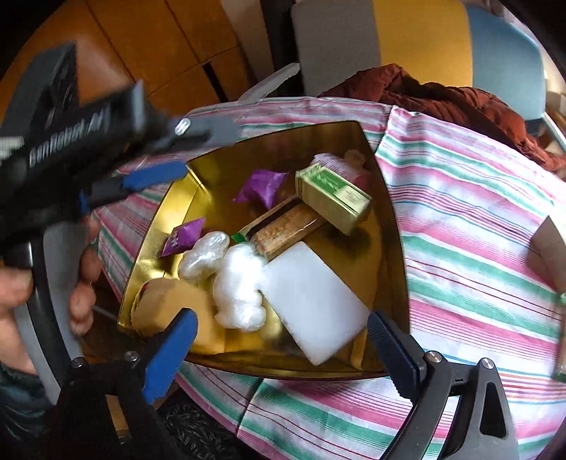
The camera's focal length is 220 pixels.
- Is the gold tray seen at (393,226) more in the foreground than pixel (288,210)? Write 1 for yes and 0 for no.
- 1
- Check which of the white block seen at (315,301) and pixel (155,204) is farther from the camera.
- pixel (155,204)
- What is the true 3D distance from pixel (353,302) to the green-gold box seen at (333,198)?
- 0.086 meters
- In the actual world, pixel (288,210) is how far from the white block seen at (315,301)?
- 0.103 meters
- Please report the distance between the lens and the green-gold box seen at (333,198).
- 0.178 meters
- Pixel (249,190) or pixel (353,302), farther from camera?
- pixel (249,190)
